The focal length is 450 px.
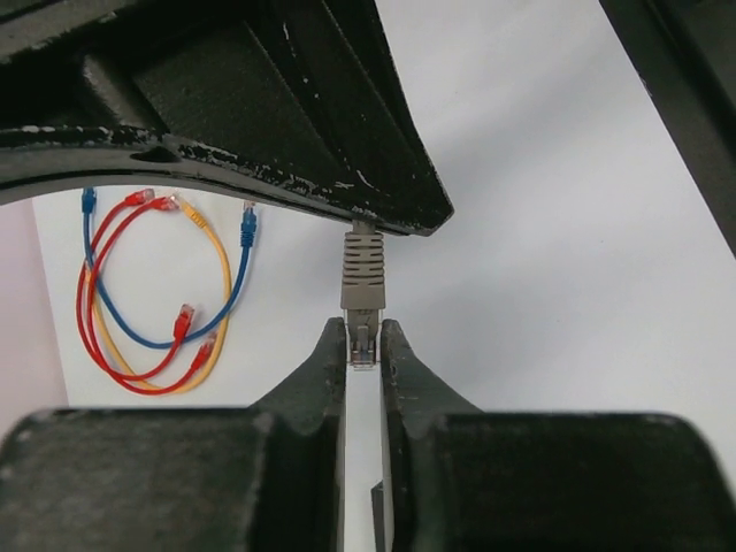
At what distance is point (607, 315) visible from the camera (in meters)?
0.288

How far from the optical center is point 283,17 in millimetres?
107

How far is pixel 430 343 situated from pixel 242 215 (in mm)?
225

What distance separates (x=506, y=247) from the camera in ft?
1.051

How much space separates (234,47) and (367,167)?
0.136 ft

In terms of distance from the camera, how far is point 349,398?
374mm

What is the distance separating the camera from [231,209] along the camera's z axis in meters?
0.448

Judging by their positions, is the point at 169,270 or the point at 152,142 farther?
the point at 169,270

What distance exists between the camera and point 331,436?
0.075m

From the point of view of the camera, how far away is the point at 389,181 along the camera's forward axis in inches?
4.73

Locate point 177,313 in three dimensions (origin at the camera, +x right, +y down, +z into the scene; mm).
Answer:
(-206, 42, 480)

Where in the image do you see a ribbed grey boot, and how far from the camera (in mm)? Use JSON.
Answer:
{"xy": [363, 273], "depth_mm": 120}

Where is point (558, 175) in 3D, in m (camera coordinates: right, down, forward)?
(0.128, -0.067, 0.306)

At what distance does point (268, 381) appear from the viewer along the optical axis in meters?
0.417

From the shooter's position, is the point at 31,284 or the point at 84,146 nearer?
the point at 84,146

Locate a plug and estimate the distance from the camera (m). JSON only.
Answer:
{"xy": [363, 340], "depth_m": 0.123}

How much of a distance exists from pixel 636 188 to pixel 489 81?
12.9 centimetres

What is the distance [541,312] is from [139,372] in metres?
0.435

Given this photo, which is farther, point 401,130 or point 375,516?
point 375,516
